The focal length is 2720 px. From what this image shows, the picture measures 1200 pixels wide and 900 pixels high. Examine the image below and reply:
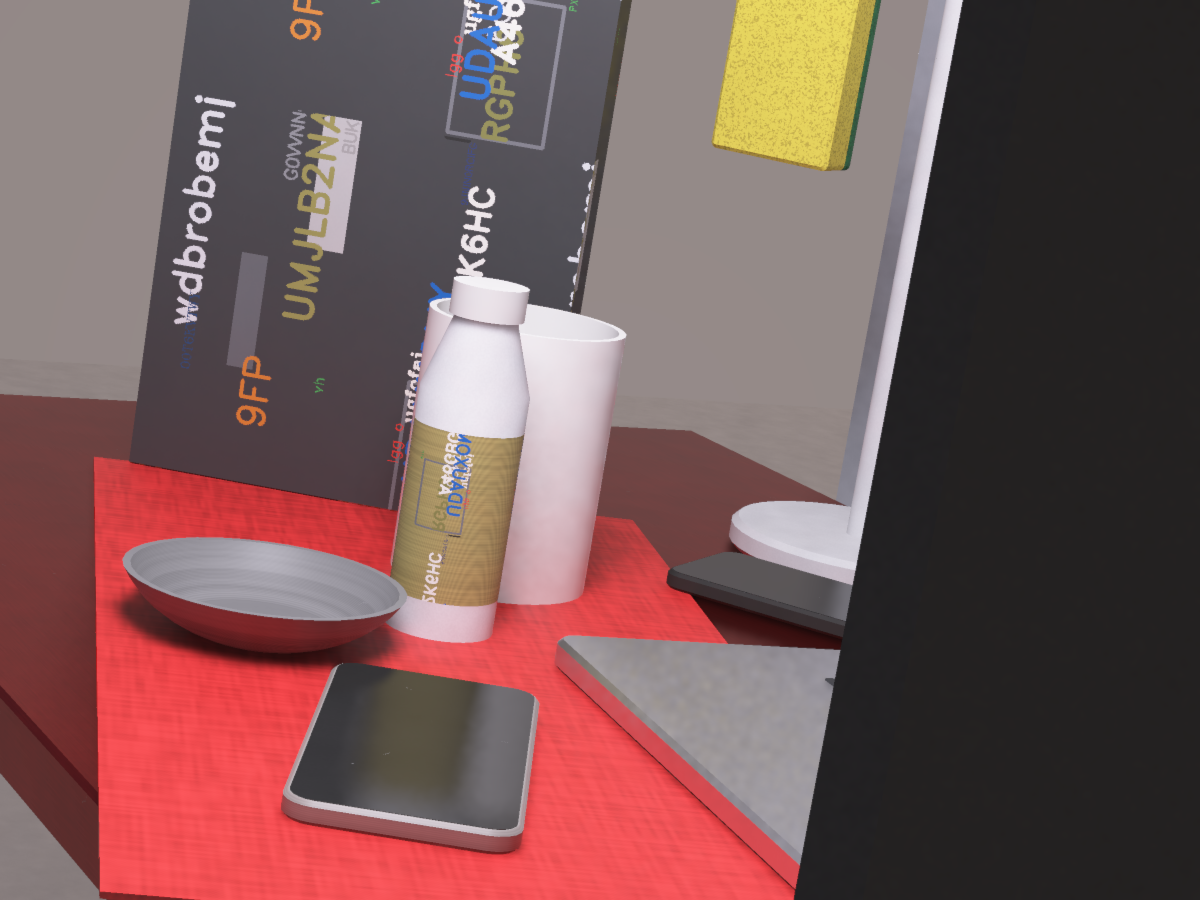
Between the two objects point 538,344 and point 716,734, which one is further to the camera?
point 538,344

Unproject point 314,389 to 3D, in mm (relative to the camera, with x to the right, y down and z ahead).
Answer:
(-133, -28, 1266)

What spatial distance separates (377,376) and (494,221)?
91mm

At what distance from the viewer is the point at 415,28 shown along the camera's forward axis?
4.036ft

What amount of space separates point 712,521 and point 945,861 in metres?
0.885

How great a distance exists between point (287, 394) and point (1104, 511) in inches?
32.12

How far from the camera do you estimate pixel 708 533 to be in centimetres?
134.6

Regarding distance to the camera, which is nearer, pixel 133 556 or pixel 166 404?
pixel 133 556

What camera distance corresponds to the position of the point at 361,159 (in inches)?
48.96

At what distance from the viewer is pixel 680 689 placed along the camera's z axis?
101.8 centimetres

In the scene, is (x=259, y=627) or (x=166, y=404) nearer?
(x=259, y=627)

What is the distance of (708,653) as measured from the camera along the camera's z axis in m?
1.074

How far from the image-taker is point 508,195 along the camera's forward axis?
1240 mm

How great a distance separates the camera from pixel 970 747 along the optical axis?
0.486 metres

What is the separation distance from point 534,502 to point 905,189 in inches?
22.43

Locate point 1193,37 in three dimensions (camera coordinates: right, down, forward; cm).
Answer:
(10.2, -7.1, 46.9)

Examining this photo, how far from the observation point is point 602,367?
1.141 metres
